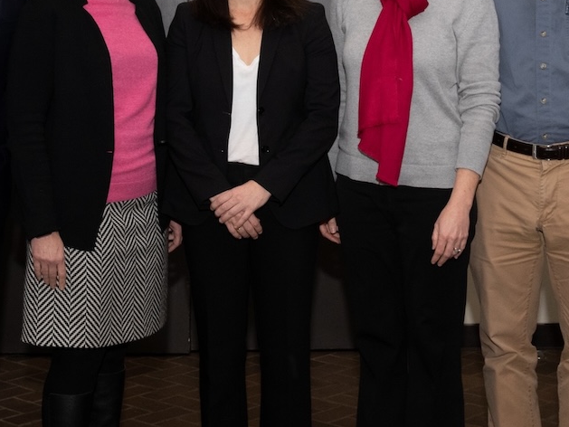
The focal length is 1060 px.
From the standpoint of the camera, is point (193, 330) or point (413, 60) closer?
point (413, 60)

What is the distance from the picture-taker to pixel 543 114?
11.2 feet

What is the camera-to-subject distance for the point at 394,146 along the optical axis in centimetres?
318

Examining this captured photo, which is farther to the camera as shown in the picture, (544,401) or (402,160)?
(544,401)

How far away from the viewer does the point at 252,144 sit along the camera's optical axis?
323cm

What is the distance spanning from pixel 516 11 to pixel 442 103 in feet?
1.49

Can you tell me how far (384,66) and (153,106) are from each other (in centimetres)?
73

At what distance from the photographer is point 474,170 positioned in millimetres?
3202

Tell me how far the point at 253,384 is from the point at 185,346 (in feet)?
2.50

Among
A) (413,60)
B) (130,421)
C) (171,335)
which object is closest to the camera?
(413,60)

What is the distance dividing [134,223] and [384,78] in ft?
2.91

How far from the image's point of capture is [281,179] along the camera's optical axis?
3.17 metres

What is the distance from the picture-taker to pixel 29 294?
3.26 meters

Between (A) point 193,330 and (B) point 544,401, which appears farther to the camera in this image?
(A) point 193,330

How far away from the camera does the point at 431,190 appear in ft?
10.7

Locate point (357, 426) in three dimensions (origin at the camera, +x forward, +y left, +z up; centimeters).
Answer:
(350, -24, -69)

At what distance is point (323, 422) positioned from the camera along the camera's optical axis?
4.75 metres

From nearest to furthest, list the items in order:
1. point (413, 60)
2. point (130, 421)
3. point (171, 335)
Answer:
1. point (413, 60)
2. point (130, 421)
3. point (171, 335)

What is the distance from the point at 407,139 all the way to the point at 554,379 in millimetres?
2494

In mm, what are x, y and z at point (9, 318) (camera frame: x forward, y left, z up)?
(5838, 1516, -581)

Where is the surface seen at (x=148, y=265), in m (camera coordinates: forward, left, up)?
(3.38, 0.43, -0.17)

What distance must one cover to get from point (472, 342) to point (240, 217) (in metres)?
3.26

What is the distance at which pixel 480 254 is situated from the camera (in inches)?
141
